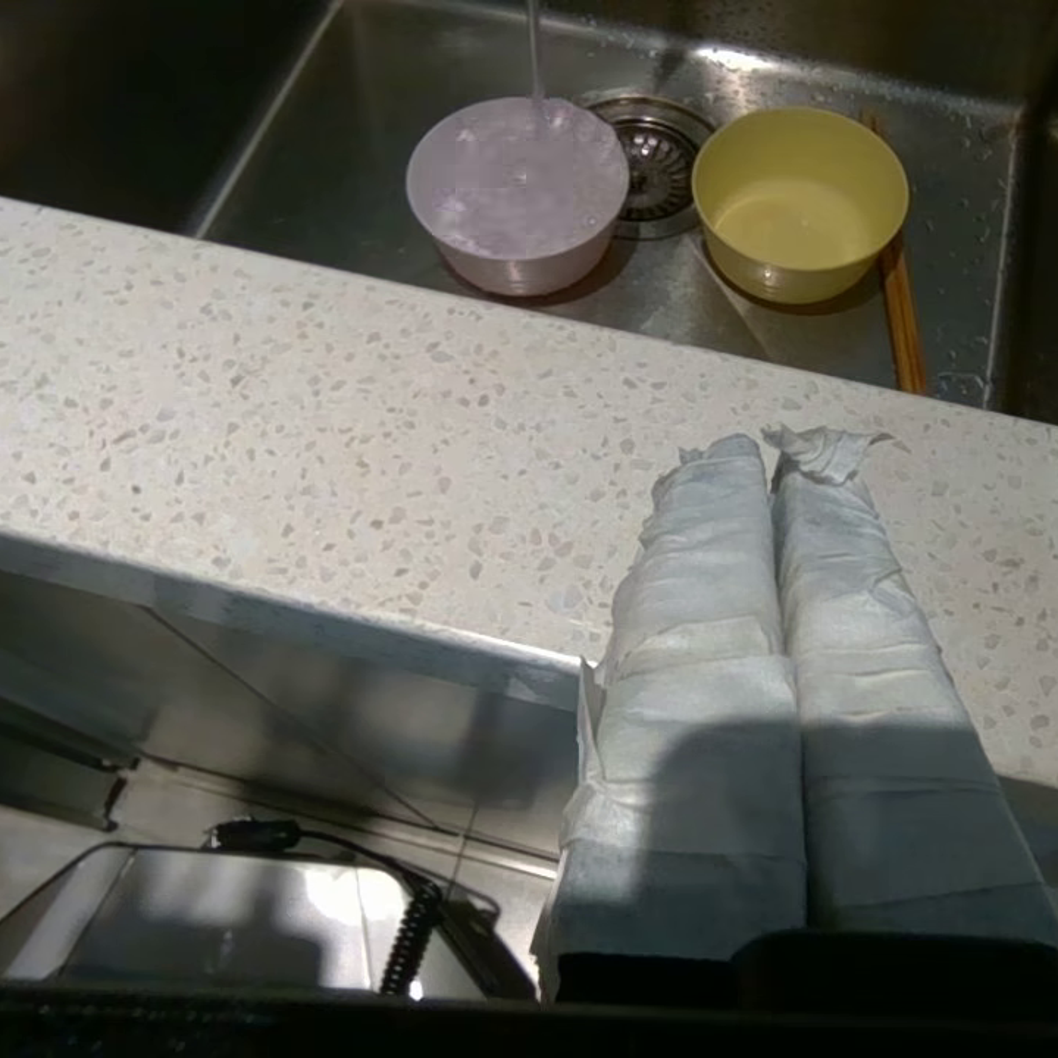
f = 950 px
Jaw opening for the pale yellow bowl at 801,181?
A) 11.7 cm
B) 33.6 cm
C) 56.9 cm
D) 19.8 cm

A) 11.7 cm

